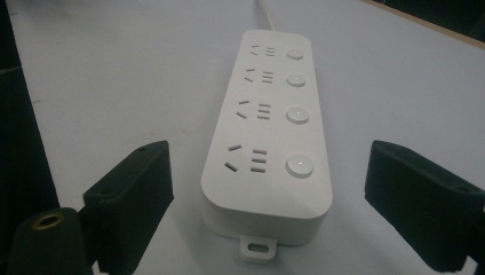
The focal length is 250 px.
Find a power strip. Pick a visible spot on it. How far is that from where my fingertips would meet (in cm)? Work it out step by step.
Where the fingertips would meet: at (261, 151), depth ≈ 11.2 cm
Power strip: at (267, 188), depth ≈ 12.3 cm
Forward = object depth - fingertip depth = 12.3 - 11.2 = 1.1 cm
Right of the fingertips ≈ 0.3 cm
Down from the fingertips ≈ 1.9 cm
Straight-line distance = sqrt(forward^2 + right^2 + down^2) = sqrt(1.1^2 + 0.3^2 + 1.9^2) = 2.2 cm
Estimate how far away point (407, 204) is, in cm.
7.6
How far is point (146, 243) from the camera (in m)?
0.075
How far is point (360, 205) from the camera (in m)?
0.158
